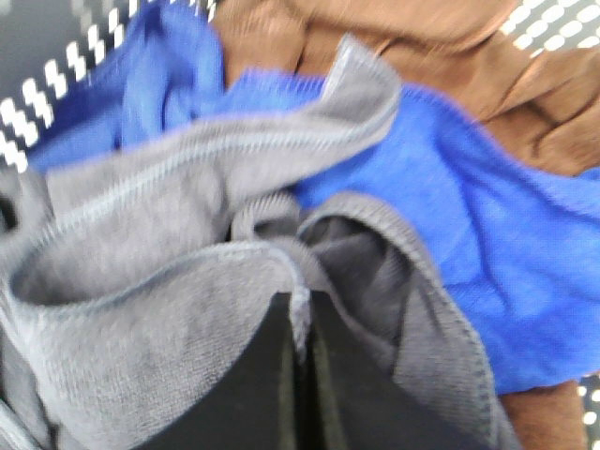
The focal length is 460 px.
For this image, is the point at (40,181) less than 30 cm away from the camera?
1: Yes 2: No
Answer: 1
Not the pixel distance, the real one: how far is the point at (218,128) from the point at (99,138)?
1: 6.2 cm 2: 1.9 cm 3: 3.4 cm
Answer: 1
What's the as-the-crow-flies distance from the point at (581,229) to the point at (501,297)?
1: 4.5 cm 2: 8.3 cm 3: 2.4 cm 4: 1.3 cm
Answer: 1
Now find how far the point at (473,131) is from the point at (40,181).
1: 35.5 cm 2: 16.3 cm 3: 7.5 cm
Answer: 2
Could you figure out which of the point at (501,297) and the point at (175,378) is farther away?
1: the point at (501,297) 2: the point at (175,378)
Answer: 1
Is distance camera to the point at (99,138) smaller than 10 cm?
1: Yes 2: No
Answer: 2
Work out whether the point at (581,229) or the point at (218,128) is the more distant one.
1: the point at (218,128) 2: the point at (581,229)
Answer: 2
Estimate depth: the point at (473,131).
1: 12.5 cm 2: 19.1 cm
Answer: 2
